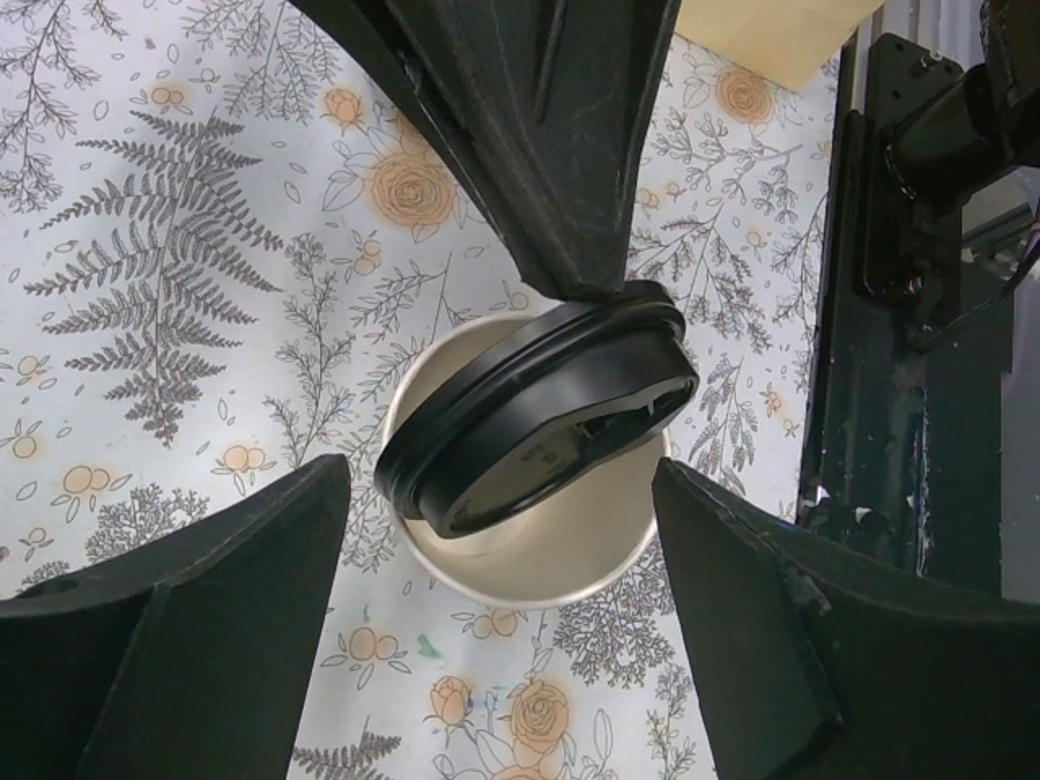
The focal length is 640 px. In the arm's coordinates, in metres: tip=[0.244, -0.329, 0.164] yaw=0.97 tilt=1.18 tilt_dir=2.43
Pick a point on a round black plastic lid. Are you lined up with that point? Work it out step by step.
Round black plastic lid: at (587, 382)
Where the gripper would land if it went straight down: (501, 472)
Error right in the picture ≈ 0.012 m
Error up in the picture ≈ 0.016 m
Picture right, in the arm's axes = (cos(yaw), sin(yaw)) = (cos(0.97), sin(0.97)) = (0.565, 0.825)
Picture up, in the arm's axes = (-sin(yaw), cos(yaw)) = (-0.825, 0.565)
Move = error right × picture right + error up × picture up = 0.012 × (0.565, 0.825) + 0.016 × (-0.825, 0.565) = (-0.006, 0.019) m
New position = tip + move = (0.244, -0.329) + (-0.006, 0.019) = (0.238, -0.310) m
Length of the move = √((-0.006)² + 0.019²) = 0.01992 m
Lined up (within 0.02 m)? 0.01992 < 0.02, so yes
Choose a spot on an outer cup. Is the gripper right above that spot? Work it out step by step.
Outer cup: at (564, 548)
Where the gripper would land if it went straight down: (501, 472)
Error right in the picture ≈ 0.035 m
Error up in the picture ≈ -0.014 m
Picture right, in the arm's axes = (cos(yaw), sin(yaw)) = (cos(0.97), sin(0.97)) = (0.565, 0.825)
Picture up, in the arm's axes = (-sin(yaw), cos(yaw)) = (-0.825, 0.565)
Move = error right × picture right + error up × picture up = 0.035 × (0.565, 0.825) + (-0.014) × (-0.825, 0.565) = (0.031, 0.021) m
New position = tip + move = (0.244, -0.329) + (0.031, 0.021) = (0.275, -0.308) m
Length of the move = √(0.031² + 0.021²) = 0.037 m
Lined up (within 0.02 m)? 0.037 ≥ 0.02, so no
